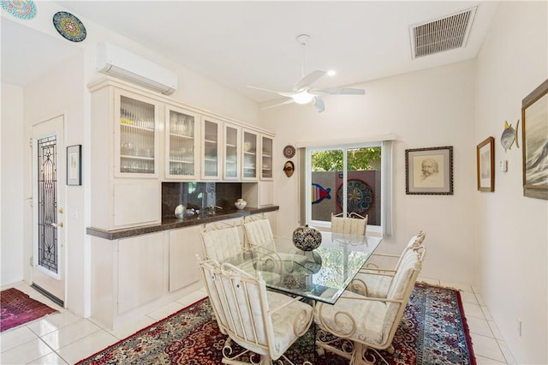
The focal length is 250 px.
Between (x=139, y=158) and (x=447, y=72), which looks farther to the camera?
(x=447, y=72)

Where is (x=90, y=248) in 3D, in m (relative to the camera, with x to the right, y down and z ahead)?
(-1.86, 0.67, 2.55)

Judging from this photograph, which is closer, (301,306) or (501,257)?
(301,306)

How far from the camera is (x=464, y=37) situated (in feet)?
9.03

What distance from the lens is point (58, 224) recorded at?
2.84 metres

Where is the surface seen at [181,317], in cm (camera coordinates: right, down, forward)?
(-93, 136, 253)

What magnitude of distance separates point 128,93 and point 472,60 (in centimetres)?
413

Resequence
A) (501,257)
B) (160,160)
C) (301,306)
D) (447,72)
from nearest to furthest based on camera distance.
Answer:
(301,306), (501,257), (160,160), (447,72)

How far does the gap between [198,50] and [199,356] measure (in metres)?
3.20

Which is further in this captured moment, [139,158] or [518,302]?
[139,158]

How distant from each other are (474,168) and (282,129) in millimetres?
2965

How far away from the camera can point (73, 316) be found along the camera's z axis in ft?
8.44

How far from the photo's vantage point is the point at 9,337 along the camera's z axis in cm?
224

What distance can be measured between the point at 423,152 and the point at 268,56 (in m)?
2.49

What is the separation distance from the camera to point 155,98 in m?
2.77

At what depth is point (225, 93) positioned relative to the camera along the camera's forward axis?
4258 millimetres

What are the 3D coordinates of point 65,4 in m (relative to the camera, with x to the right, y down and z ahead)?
(-1.92, -1.64, 2.32)

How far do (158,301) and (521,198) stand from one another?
339 cm

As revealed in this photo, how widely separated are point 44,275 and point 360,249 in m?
3.82

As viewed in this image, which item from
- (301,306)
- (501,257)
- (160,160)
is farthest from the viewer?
(160,160)

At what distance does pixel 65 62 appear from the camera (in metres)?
2.74

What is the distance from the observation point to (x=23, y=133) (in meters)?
3.50

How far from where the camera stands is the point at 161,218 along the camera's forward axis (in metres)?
2.97
